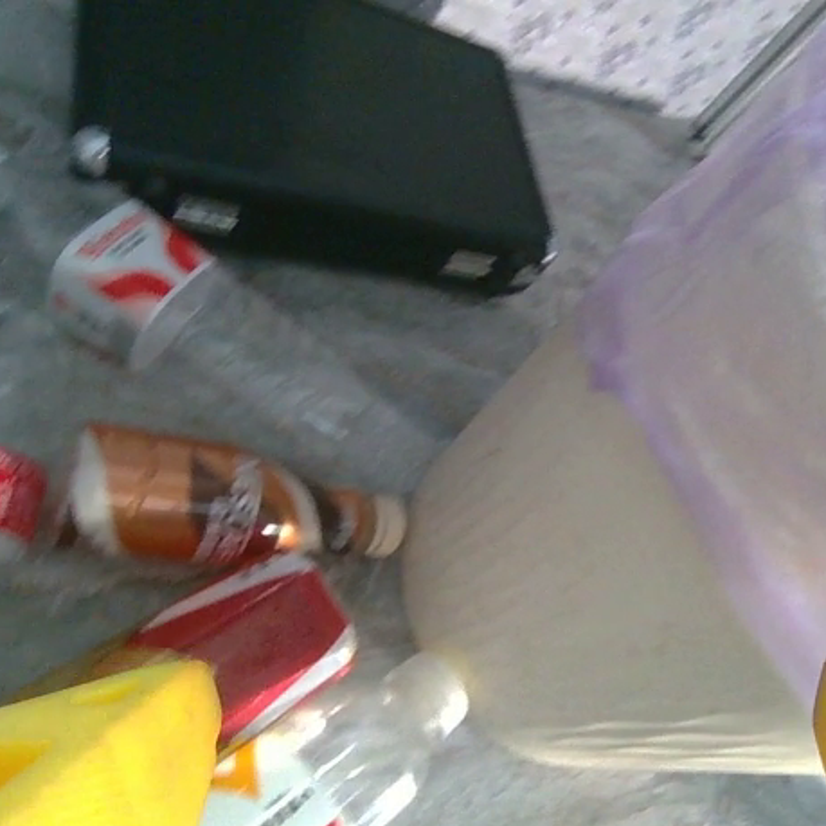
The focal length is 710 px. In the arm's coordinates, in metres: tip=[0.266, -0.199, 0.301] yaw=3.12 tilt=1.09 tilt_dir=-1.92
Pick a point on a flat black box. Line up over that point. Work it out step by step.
Flat black box: pixel (306, 126)
Spot straight below the gripper: (171, 805)
Offset right in the image ≈ -0.020 m (measured parallel to the ground, though from here the point appears right of the landing spot)
Offset up in the image ≈ 0.355 m
Image right, in the arm's axes = (cos(yaw), sin(yaw)) = (cos(3.12), sin(3.12)) = (-1.000, 0.022)
Image up, in the arm's axes = (-sin(yaw), cos(yaw)) = (-0.022, -1.000)
Move = offset right × image right + offset up × image up = -0.020 × (-1.000, 0.022) + 0.355 × (-0.022, -1.000) = (0.012, -0.355) m
Goal = tip + move = (0.266, -0.199) + (0.012, -0.355) = (0.278, -0.554) m
Length of the move = √(0.012² + (-0.355)²) = 0.355 m
Lined up already (within 0.02 m)? 0.355 ≥ 0.02, so no
